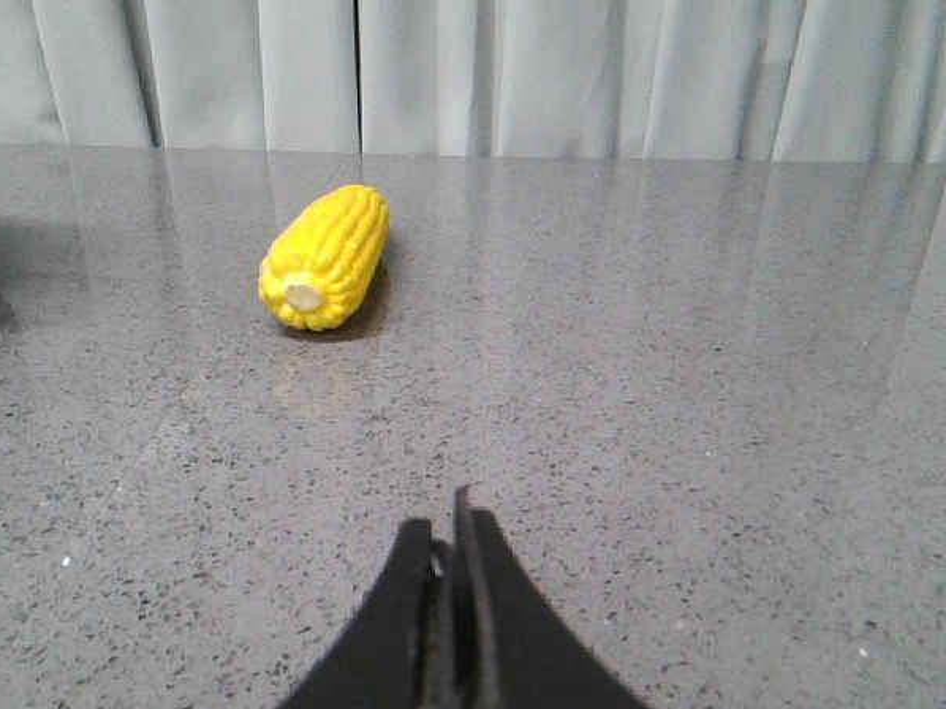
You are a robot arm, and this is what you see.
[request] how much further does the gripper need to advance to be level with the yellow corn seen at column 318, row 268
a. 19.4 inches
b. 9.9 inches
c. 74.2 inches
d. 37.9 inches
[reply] b.
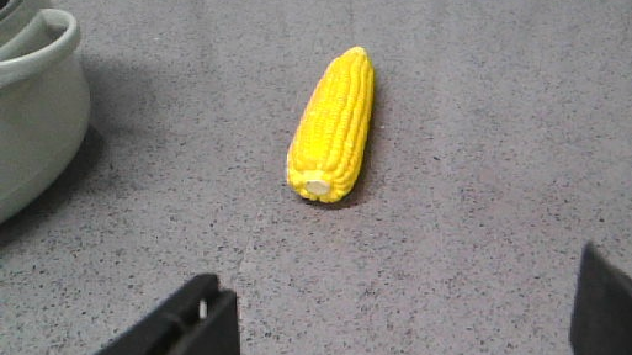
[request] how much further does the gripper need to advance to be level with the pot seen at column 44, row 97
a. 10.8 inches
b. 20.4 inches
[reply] a.
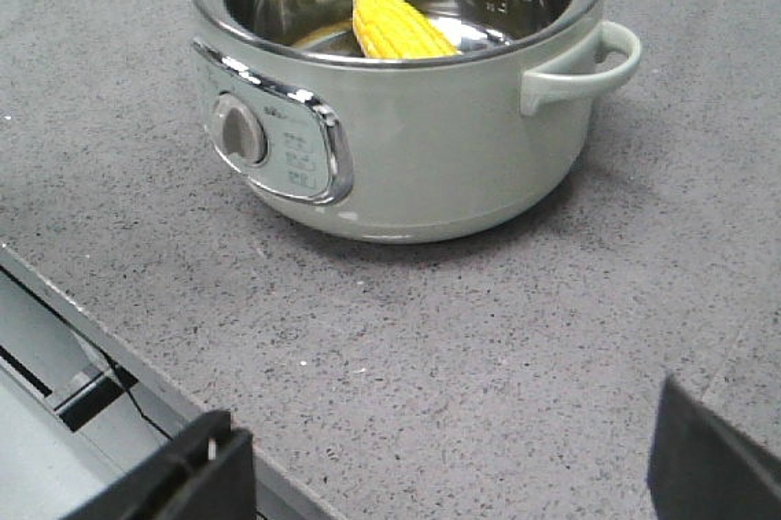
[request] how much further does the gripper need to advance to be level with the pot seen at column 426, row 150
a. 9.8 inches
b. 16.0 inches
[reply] a.
